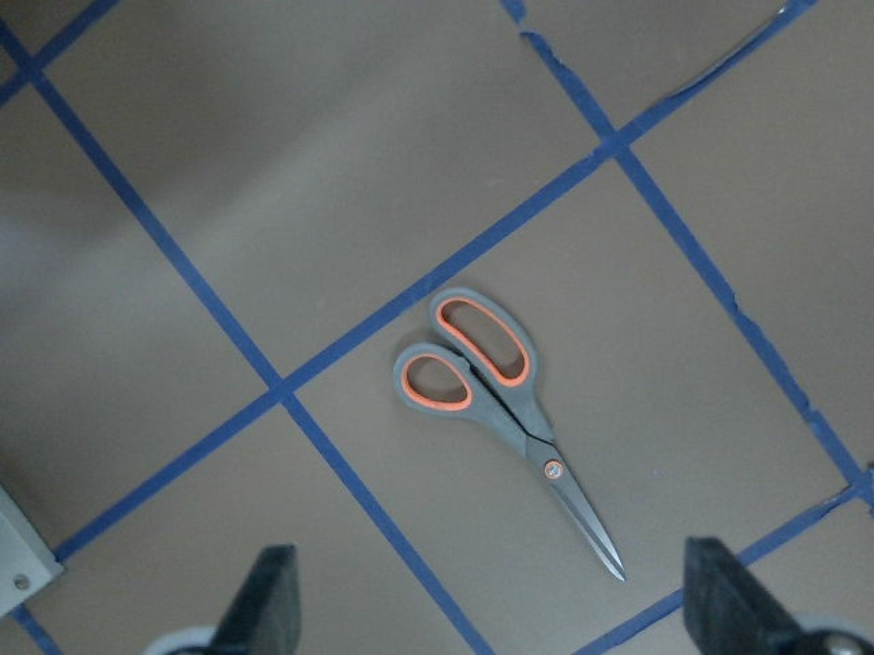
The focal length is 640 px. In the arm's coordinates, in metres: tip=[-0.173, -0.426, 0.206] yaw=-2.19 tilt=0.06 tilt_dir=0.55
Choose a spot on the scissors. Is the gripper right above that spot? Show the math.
Scissors: at (492, 396)
Where the gripper would land: (485, 402)
Offset right in the image ≈ 0.004 m
Offset up in the image ≈ 0.003 m
Image right, in the arm's axes = (cos(yaw), sin(yaw)) = (cos(-2.19), sin(-2.19)) = (-0.580, -0.814)
Image up, in the arm's axes = (-sin(yaw), cos(yaw)) = (0.814, -0.580)
Move = offset right × image right + offset up × image up = 0.004 × (-0.580, -0.814) + 0.003 × (0.814, -0.580) = (0.000, -0.005) m
Target = tip + move = (-0.173, -0.426) + (0.000, -0.005) = (-0.173, -0.431) m
Distance to move = √(0.000² + (-0.005)²) = 0.005 m
Lined up (within 0.02 m)? 0.005 < 0.02, so yes
